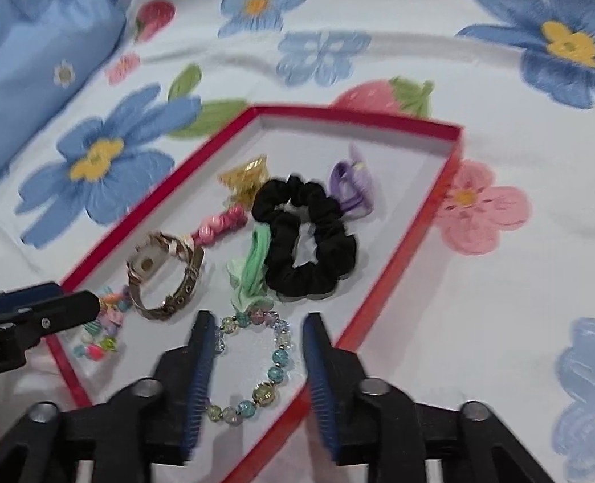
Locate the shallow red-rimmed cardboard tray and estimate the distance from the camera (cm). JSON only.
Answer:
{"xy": [413, 239], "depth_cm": 18.6}

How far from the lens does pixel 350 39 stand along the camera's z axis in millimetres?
344

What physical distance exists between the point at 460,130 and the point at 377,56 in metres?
0.17

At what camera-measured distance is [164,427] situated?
0.209 ft

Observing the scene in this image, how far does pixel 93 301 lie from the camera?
17.1 centimetres

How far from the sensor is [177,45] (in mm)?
473

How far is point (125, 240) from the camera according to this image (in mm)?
269

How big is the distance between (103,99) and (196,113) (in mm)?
237

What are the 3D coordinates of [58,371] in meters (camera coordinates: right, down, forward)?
(-0.165, 0.095, 0.194)

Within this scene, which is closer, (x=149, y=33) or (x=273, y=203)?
(x=273, y=203)

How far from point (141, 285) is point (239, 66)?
30.6cm

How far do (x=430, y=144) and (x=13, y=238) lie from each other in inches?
17.38

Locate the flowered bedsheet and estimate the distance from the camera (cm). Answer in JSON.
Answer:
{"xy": [504, 296], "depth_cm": 16.7}

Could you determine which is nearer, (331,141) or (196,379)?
(196,379)

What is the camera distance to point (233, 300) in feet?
0.69

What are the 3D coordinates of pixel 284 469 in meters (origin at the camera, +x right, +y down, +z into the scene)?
(-0.003, 0.106, 0.138)

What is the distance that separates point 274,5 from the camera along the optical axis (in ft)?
1.34

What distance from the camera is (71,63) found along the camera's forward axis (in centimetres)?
48.9

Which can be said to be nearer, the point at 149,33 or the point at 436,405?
the point at 436,405

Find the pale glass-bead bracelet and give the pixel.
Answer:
[253,370]
